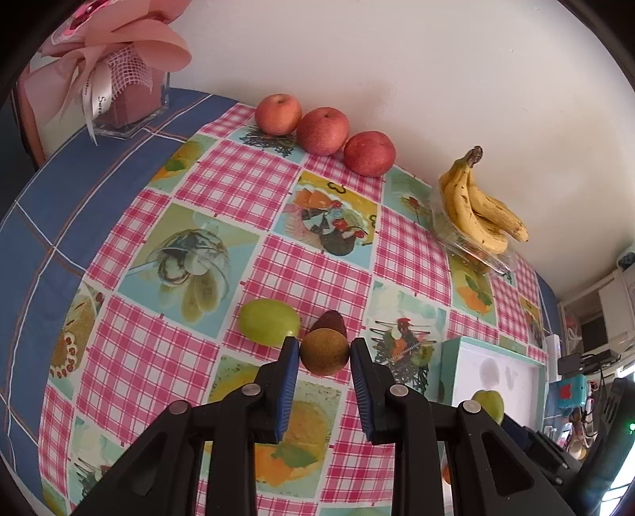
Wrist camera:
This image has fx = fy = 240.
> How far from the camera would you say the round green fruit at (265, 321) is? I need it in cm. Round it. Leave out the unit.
19
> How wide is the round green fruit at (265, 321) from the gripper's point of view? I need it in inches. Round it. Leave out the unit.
2
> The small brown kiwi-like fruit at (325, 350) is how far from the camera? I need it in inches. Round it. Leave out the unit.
5
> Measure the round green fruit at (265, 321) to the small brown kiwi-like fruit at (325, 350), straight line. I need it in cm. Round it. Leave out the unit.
8
